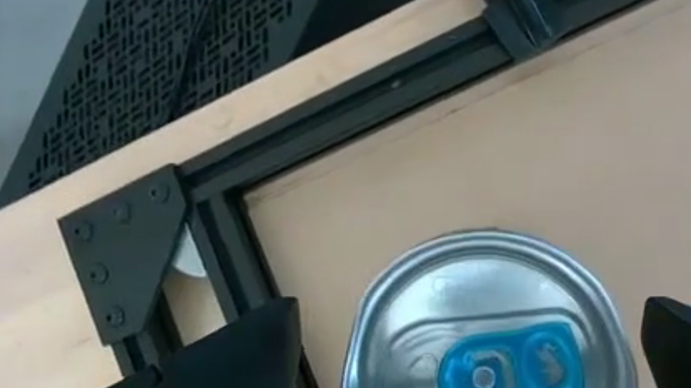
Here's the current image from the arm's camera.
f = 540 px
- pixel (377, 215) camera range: 9.2 in
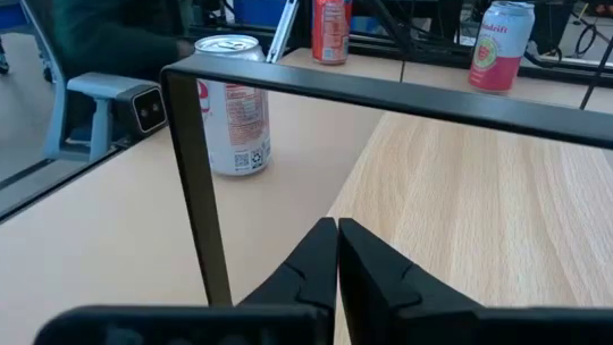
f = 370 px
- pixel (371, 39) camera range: 29.7 in
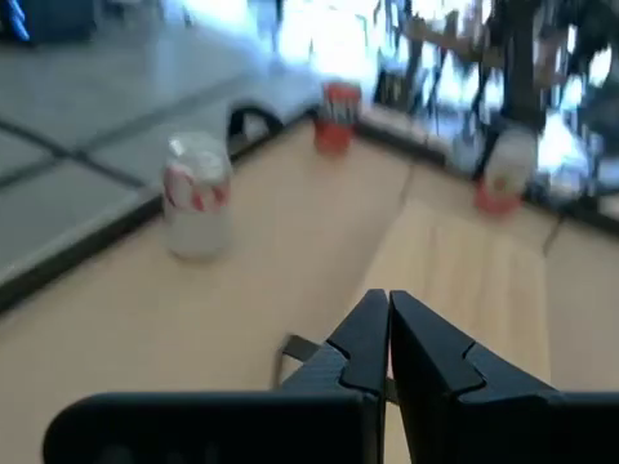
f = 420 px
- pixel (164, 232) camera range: 20.3 in
